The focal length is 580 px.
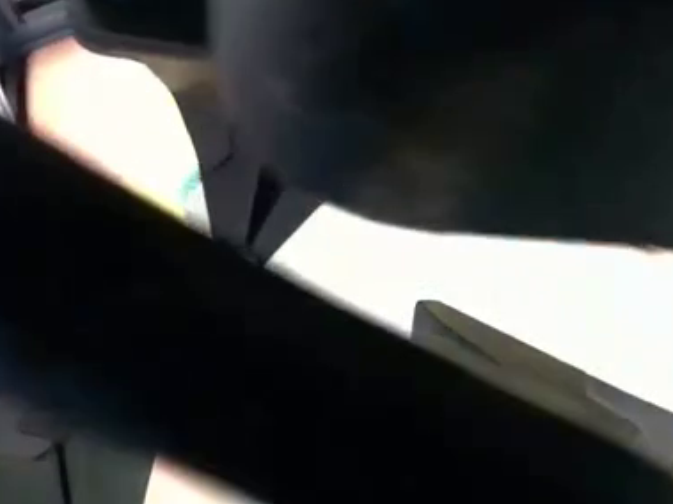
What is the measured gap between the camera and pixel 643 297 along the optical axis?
229mm

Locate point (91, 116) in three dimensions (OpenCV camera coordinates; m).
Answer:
(-0.151, -0.084, 0.334)

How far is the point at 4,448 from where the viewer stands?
0.052 meters

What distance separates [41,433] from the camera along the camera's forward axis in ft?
0.188

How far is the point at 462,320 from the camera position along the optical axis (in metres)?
0.098

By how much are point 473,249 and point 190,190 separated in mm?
136

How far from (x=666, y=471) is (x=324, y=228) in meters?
0.212

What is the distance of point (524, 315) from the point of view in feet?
0.750

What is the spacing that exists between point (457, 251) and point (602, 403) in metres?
0.178

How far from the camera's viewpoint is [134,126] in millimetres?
322

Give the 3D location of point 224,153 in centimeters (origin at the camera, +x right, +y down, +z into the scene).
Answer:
(-2.2, -1.9, 11.0)

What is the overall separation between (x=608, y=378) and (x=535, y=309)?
3.3 cm

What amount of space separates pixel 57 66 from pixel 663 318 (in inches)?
14.67

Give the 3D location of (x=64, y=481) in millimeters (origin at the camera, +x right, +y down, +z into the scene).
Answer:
(-27, 23, 55)

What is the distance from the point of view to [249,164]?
110 mm

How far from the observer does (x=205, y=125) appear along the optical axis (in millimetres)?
107

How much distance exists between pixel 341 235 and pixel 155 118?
0.143 metres

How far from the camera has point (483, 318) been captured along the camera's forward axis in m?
0.230
